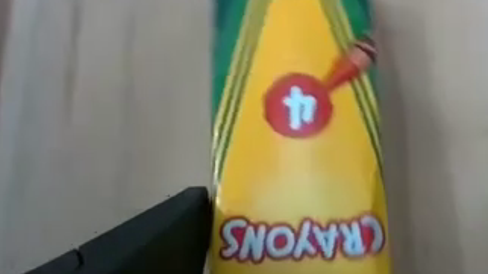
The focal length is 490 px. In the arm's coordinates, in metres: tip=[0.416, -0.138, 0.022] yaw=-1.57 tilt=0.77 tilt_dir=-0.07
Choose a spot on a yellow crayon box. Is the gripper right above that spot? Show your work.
Yellow crayon box: pixel (302, 161)
Where the gripper would land: (363, 219)
Gap right in the picture ≈ -0.014 m
Gap up in the picture ≈ 0.009 m
Picture right, in the arm's axes = (cos(yaw), sin(yaw)) = (cos(-1.57), sin(-1.57)) = (0.001, -1.000)
Picture up, in the arm's axes = (-sin(yaw), cos(yaw)) = (1.000, 0.001)
Move = gap right × picture right + gap up × picture up = -0.014 × (0.001, -1.000) + 0.009 × (1.000, 0.001) = (0.009, 0.014) m
Target = tip + move = (0.416, -0.138) + (0.009, 0.014) = (0.425, -0.124) m
Distance to move = √(0.009² + 0.014²) = 0.017 m
Lined up (within 0.02 m)? 0.017 < 0.02, so yes
